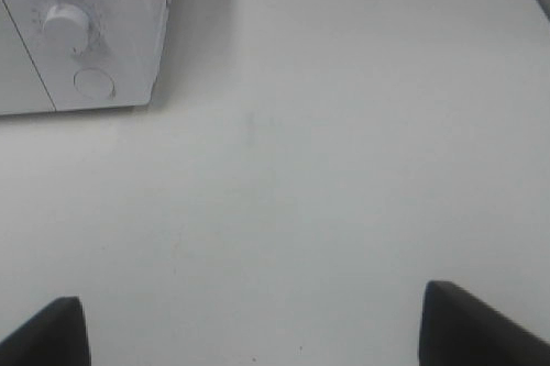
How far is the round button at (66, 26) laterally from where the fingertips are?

13.3 cm to the left

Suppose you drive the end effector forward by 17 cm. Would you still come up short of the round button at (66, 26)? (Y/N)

Y

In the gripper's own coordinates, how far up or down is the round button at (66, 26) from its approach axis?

3.3 cm up

